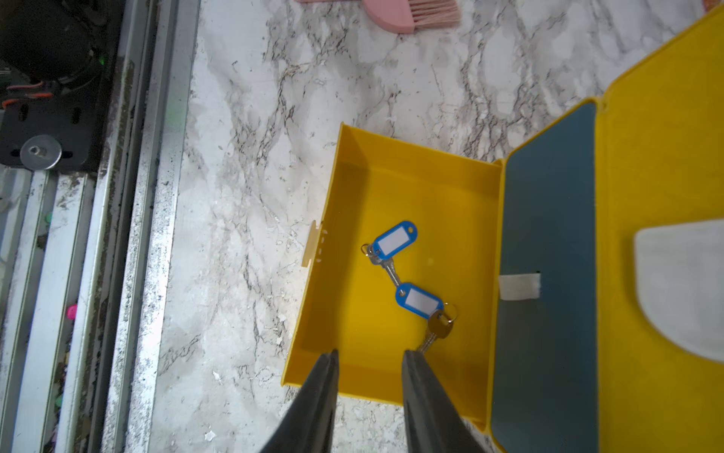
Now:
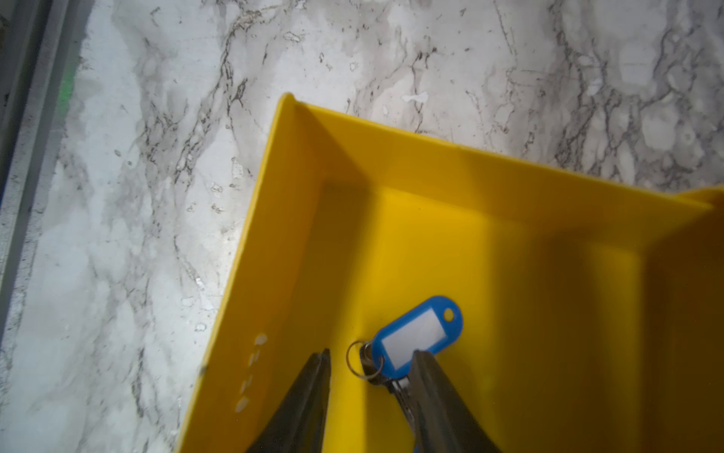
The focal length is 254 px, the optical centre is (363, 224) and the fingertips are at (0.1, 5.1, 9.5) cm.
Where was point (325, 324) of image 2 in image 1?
[348, 236]
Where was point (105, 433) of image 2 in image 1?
[231, 298]
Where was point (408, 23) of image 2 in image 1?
[384, 76]
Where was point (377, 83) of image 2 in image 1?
[369, 110]
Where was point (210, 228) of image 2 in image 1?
[280, 190]
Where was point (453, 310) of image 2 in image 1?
[412, 227]
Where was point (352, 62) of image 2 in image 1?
[354, 97]
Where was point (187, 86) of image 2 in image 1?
[258, 109]
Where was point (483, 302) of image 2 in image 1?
[427, 223]
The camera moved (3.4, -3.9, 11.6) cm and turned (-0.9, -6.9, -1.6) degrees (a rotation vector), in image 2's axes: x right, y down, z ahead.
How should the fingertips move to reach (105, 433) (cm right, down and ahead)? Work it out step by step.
In image 1: (231, 298)
Lens distortion: small
Without the rotation = (231, 298) rotated by (0.9, 6.9, 1.6) degrees = (266, 287)
Shift in x = 266 - 105 = 161 px
Pixels from centre = 266 - 363 = -97 px
Depth = (focal length × move right - pixels from centre × move ahead) / shift = (254 × 3.4 - (-97) × 11.6) / 161 = (863.6 - (-1125.2)) / 161 = 1988.8 / 161 = 12.4 cm
Right of the camera ≈ -12.7 cm
Down from the camera ≈ 9.5 cm
From the fingertips = (right, down, depth) - fingertips = (-12.7, 9.5, 12.4) - (0.1, 5.1, 9.5) = (-12.8, 4.4, 2.9) cm
Between the fingers? no
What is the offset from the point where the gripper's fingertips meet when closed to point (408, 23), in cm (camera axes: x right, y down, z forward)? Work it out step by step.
In image 1: (384, 76)
Lens distortion: small, but non-square pixels can throw off triangulation
Depth ≈ 16.1 cm
Right of the camera ≈ 2.8 cm
Down from the camera ≈ -11.9 cm
From the fingertips = (right, down, depth) - fingertips = (2.8, -11.9, 16.1) - (0.1, 5.1, 9.5) = (2.7, -17.0, 6.6) cm
Between the fingers? no
